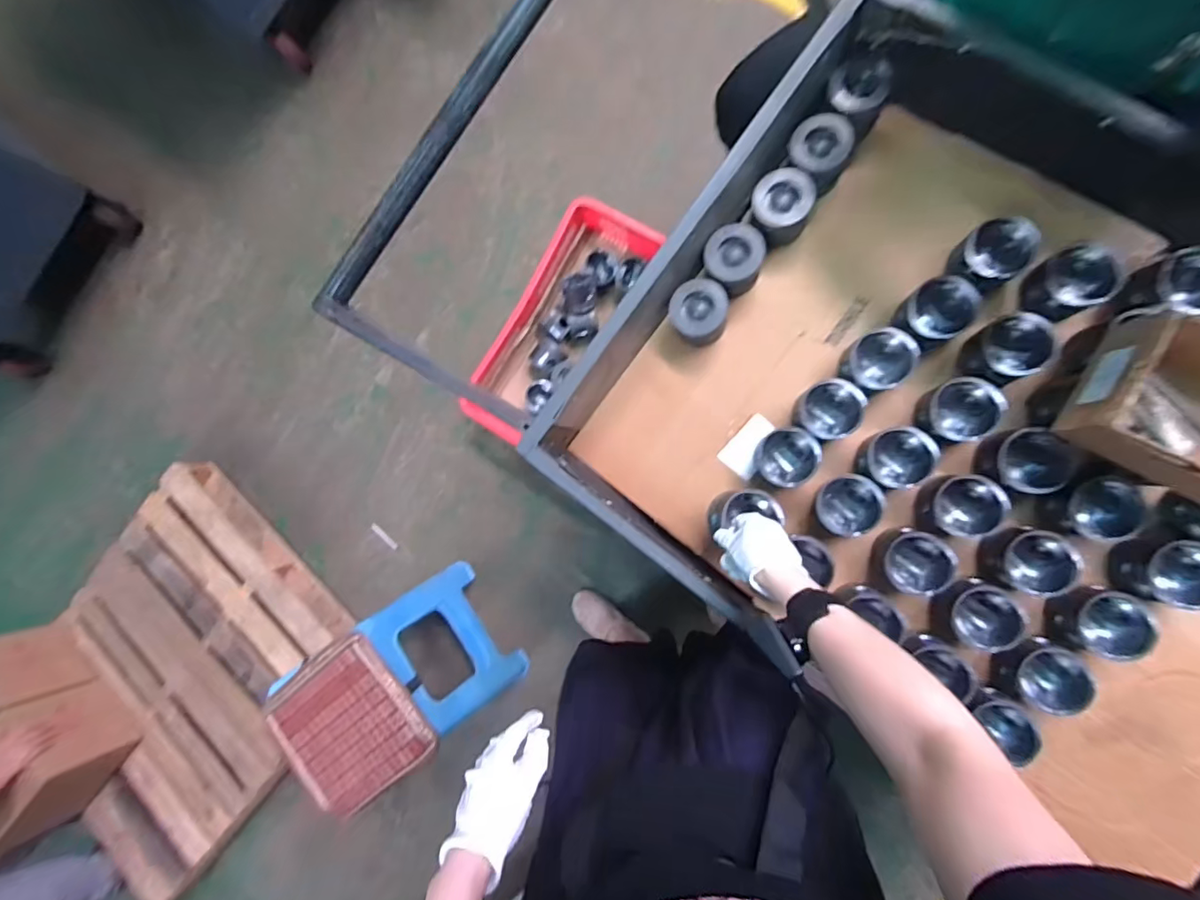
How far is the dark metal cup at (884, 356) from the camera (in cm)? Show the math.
Endpoints: (899, 329), (860, 388)
Actual size: about 10.4 cm
Size in the image = sqrt((899 - 860)^2 + (388 - 329)^2) = 71 px
Focal length: about 520 px
Distance from the camera = focal length * actual size / size in the image = 520 * 10.4 / 71 = 76.2 cm
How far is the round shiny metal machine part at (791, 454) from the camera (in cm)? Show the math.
Endpoints: (753, 457), (821, 457)
Actual size: about 10.3 cm
Size in the image = 821 - 753 = 68 px
Distance from the camera = focal length * actual size / size in the image = 520 * 10.3 / 68 = 78.8 cm
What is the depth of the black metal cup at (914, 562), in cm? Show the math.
Endpoints: (870, 561), (958, 561)
Actual size: about 12.4 cm
Size in the image = 958 - 870 = 88 px
Distance from the camera = focal length * actual size / size in the image = 520 * 12.4 / 88 = 73.3 cm
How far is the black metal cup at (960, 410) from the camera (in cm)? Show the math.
Endpoints: (915, 410), (1006, 409)
Actual size: about 12.8 cm
Size in the image = sqrt((1006 - 915)^2 + (410 - 409)^2) = 91 px
Distance from the camera = focal length * actual size / size in the image = 520 * 12.8 / 91 = 73.1 cm
